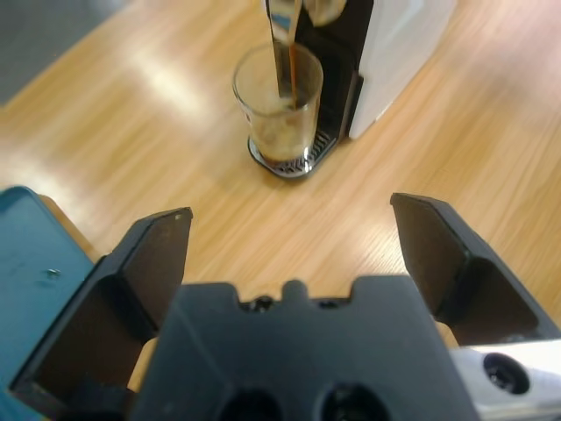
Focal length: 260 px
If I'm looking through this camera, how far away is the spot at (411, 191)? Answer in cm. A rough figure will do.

29

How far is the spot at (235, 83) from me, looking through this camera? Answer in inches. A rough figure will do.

8

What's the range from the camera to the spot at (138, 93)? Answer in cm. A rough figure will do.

34

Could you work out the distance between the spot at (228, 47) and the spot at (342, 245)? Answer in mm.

311

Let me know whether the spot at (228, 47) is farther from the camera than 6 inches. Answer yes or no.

yes

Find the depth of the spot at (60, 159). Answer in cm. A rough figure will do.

32

